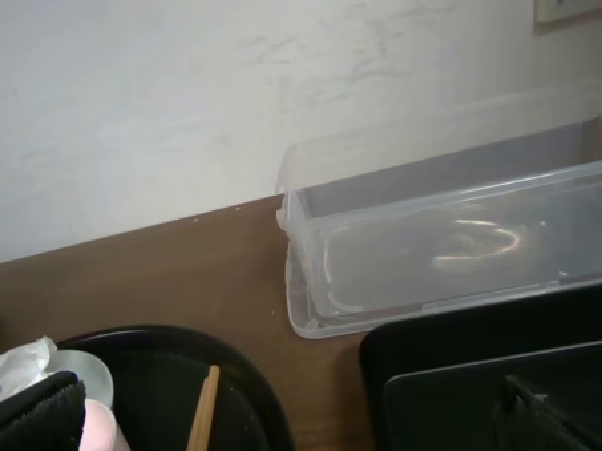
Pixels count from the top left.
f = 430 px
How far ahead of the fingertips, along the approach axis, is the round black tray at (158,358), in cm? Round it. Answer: 22 cm.
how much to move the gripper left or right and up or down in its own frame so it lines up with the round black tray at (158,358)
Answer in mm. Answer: Left 112 mm / down 180 mm.
